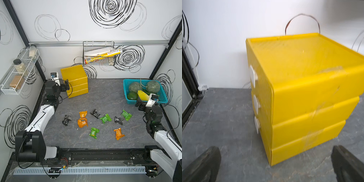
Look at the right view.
Compute the lateral displacement of the yellow drawers at pixel x=309, y=92 from the center of the fingertips. 51 mm right
